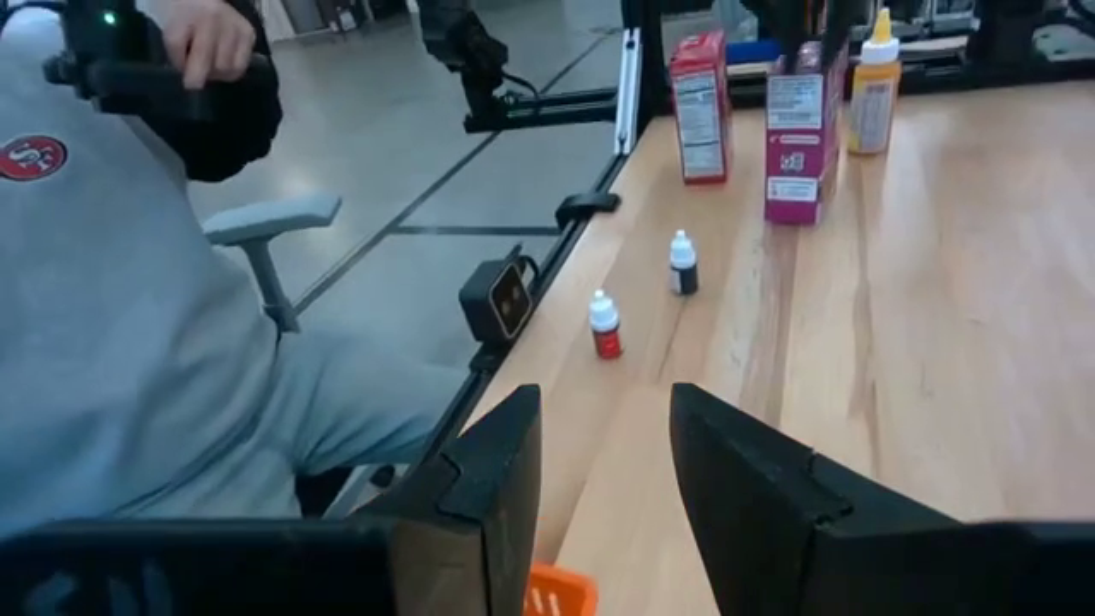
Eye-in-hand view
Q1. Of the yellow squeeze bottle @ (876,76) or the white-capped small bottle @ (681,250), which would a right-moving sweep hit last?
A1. the yellow squeeze bottle

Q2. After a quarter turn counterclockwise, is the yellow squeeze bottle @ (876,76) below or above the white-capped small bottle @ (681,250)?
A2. above

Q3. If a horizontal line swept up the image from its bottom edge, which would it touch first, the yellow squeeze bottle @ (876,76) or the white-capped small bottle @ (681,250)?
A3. the white-capped small bottle

